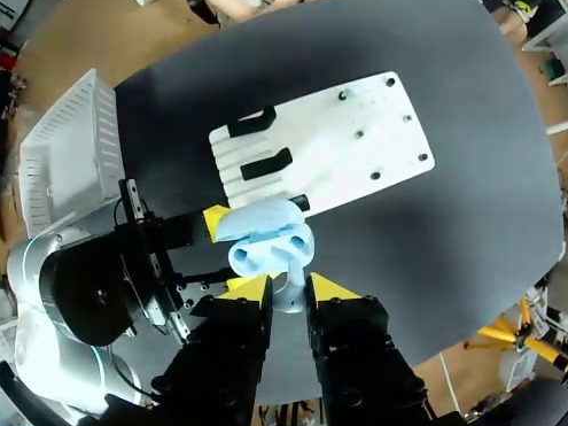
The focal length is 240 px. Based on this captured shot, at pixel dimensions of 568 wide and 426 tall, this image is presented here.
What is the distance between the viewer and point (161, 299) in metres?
0.154

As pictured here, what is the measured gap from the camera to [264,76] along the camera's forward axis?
1.062 feet

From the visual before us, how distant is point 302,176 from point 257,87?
15.1 centimetres

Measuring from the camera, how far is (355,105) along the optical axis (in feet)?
1.008

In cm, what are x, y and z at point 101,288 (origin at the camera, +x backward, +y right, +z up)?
(-11.7, -11.6, -5.1)

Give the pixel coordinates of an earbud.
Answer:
(286,287)

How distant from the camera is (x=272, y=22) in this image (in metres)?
0.316

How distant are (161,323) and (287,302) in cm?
11.3

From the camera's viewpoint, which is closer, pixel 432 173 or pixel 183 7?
pixel 432 173

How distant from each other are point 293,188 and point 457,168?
259 millimetres

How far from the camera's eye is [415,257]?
12.56 inches

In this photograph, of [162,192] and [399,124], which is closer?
[399,124]

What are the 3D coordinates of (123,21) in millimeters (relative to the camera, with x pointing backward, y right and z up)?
(-1109, -1291, 1420)

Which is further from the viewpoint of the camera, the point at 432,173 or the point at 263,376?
the point at 263,376

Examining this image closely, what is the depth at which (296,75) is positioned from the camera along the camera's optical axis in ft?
1.047

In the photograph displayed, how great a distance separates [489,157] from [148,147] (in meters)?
0.576

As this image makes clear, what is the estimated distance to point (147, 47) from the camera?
43.63 inches

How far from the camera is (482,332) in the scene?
1.116 m
